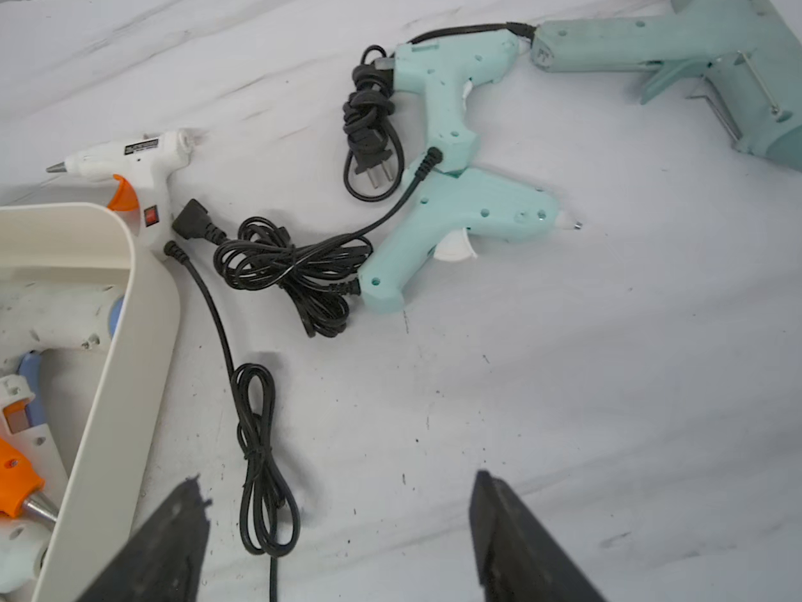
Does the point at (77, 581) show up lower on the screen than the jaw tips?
Yes.
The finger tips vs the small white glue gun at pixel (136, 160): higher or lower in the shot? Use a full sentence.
In the shot, the finger tips appear lower than the small white glue gun at pixel (136, 160).
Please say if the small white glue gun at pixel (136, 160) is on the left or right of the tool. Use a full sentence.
With respect to the fingers, the small white glue gun at pixel (136, 160) is located on the left.
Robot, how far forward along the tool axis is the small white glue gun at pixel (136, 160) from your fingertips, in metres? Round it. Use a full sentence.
Counting only the direction the gripper points, the small white glue gun at pixel (136, 160) is ahead of the jaw tips by 0.28 m.
